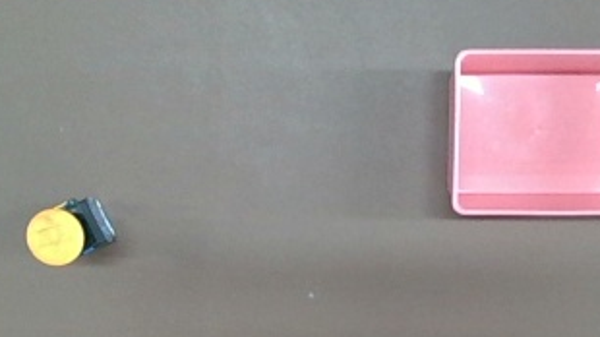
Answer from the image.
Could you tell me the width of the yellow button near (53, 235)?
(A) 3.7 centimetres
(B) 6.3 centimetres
A
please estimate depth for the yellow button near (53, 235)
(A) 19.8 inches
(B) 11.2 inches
A
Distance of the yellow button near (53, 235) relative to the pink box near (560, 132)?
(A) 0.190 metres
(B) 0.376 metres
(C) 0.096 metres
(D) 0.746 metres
B
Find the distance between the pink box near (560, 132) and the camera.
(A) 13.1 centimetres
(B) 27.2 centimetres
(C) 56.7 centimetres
C
